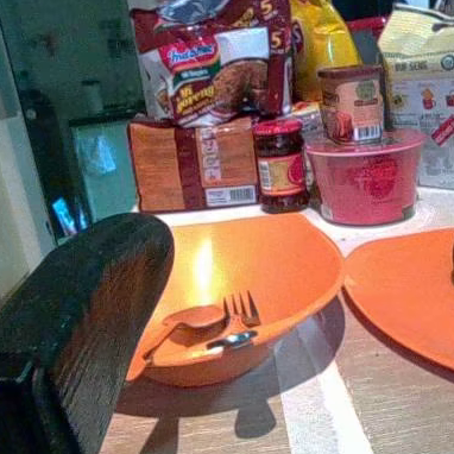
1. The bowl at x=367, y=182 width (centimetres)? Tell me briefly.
My estimate is 10.1 cm.
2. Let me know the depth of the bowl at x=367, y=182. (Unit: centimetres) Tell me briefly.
47.9 cm from the camera.
